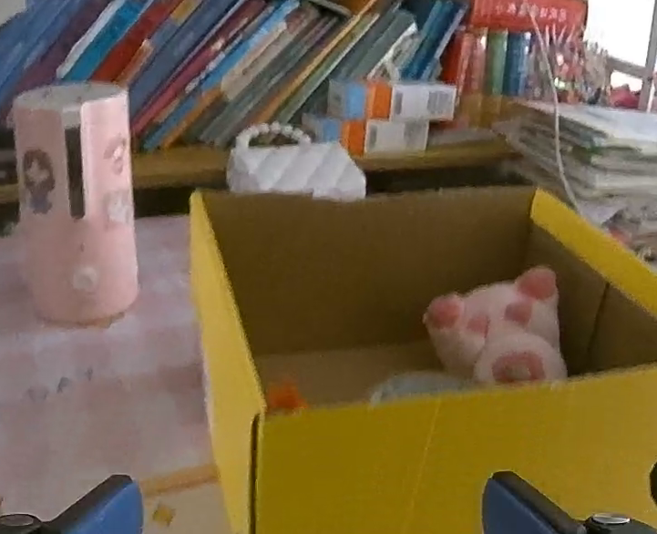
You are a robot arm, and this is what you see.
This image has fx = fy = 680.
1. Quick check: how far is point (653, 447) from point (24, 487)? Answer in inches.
12.8
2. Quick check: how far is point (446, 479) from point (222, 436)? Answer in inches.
4.6
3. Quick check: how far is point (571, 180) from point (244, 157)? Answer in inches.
13.7
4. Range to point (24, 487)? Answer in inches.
13.0
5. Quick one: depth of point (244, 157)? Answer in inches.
26.4
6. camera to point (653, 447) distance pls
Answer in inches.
11.4
